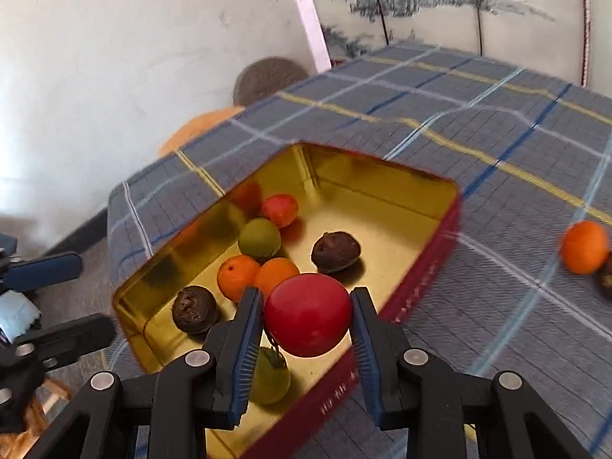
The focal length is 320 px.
Q: An arm moving in from the image's left side grabs the first object it reaches horizontally. Which is it, the smooth orange fruit at (238,272) or the dark wrinkled fruit at (337,251)?
A: the smooth orange fruit
Q: If a pointer landed on the dark wrinkled fruit at (337,251) when it was meant for the smooth orange fruit at (238,272), which direction would correct it, right or left?
A: left
Q: Which thirds line would the tray at (401,213) have to cross the centre of the frame to reach: left or right?
A: left
